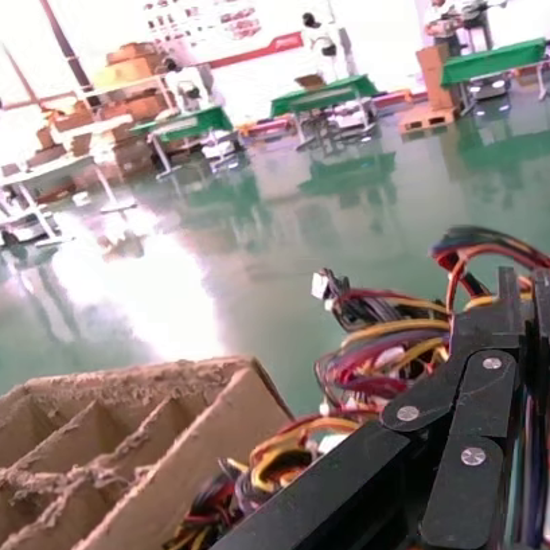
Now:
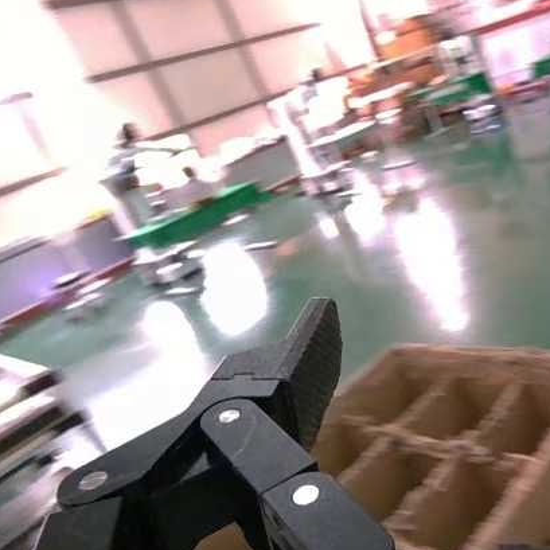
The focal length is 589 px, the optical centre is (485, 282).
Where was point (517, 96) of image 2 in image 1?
[259, 133]
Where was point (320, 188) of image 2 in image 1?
[11, 237]
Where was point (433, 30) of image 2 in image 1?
[156, 59]
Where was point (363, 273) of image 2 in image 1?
[76, 332]
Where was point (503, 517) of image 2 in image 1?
[99, 530]
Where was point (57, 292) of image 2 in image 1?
out of view
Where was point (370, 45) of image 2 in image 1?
[72, 71]
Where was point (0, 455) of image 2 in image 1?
out of view
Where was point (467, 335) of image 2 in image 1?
hidden
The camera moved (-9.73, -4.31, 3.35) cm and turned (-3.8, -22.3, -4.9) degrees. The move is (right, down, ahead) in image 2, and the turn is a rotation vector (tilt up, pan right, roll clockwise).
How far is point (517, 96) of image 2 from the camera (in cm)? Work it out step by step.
In image 1: (259, 133)
Lens distortion: small
Without the rotation = (259, 133) rotated by (3.8, 22.3, 4.9) degrees = (511, 93)
Shift in x = 511 - 517 = -6 px, too small to triangulate
Depth by eye ≈ 749.3 cm
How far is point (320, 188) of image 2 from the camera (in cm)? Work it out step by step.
In image 1: (11, 237)
Lens distortion: too large to triangulate
Depth by eye ≈ 675.5 cm
